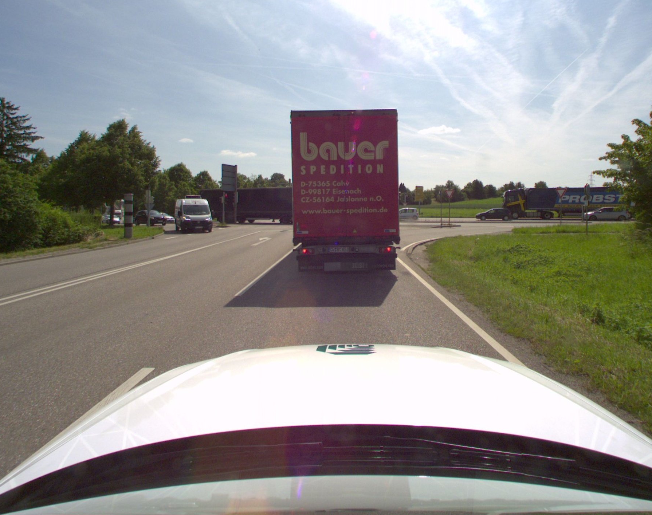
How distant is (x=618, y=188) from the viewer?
1253 centimetres

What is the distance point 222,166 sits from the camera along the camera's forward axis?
1444 inches

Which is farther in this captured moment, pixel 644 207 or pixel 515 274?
pixel 644 207

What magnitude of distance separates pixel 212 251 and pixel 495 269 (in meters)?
9.90

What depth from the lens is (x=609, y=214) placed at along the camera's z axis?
3758 cm

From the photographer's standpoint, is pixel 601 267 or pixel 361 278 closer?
pixel 361 278

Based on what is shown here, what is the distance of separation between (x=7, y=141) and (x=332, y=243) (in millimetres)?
61275

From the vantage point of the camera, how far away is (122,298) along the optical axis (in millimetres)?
6566

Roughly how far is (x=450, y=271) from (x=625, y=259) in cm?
571

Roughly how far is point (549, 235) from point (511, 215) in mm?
24667

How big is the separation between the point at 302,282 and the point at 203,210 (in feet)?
71.0

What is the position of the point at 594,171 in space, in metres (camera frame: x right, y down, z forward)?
(10.98, -3.45, 13.65)

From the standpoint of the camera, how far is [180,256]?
12.3 meters

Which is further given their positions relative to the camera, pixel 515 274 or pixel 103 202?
pixel 103 202

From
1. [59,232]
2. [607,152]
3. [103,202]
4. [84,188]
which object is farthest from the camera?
[103,202]

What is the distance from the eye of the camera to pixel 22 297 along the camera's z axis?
693 centimetres

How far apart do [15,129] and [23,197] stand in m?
48.5

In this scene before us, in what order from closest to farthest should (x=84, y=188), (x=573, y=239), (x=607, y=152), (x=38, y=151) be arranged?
(x=607, y=152) < (x=573, y=239) < (x=84, y=188) < (x=38, y=151)

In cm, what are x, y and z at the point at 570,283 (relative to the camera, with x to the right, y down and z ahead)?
(578, 59, 826)

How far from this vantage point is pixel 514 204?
44.5 metres

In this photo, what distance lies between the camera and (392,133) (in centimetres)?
776

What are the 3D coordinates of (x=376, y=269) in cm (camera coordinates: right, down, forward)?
(128, 27, 892)

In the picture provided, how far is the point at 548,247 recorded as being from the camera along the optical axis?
12.1m
